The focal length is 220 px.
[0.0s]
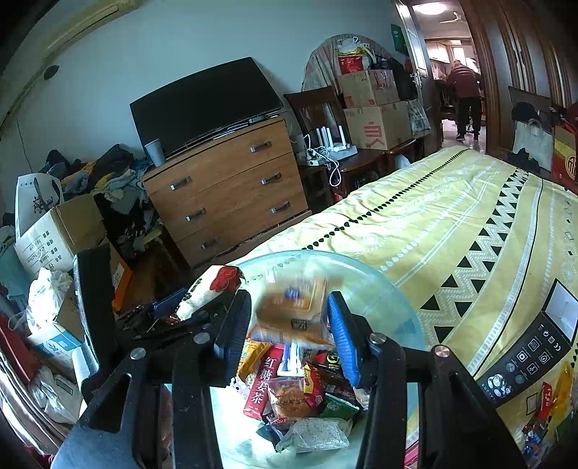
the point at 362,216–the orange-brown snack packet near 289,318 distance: 21.5 in
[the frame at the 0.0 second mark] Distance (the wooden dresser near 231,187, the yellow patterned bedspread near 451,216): 37.3 in
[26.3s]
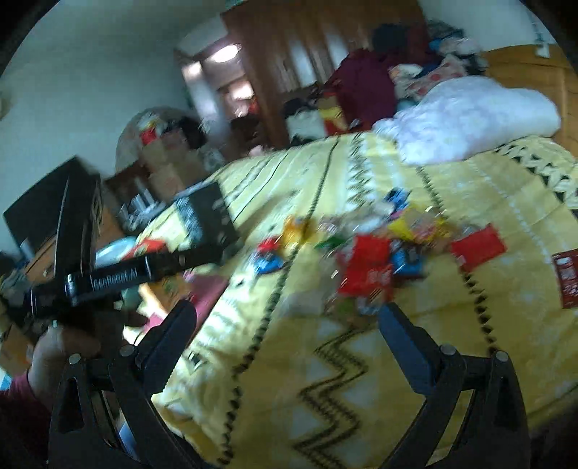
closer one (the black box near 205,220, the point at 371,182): the black box near 205,220
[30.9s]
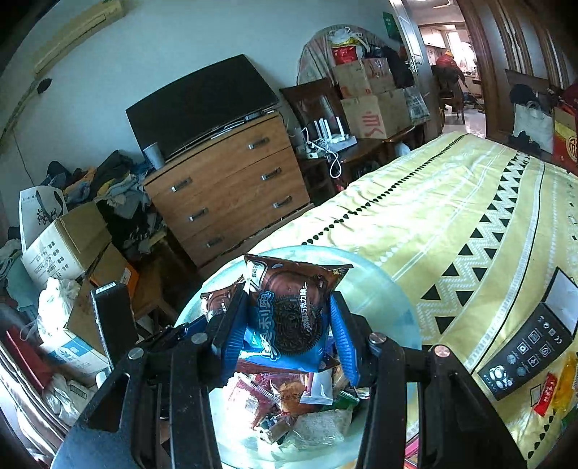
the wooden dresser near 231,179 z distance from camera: 41.3 in
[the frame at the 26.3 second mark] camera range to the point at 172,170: 64.8 in
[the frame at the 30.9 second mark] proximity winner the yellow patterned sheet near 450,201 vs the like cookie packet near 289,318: the like cookie packet
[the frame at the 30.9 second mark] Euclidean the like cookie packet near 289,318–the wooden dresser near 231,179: 40.8 in
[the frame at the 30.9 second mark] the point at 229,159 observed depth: 39.4 in
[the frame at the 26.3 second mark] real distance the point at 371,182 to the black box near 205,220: 18.8 in
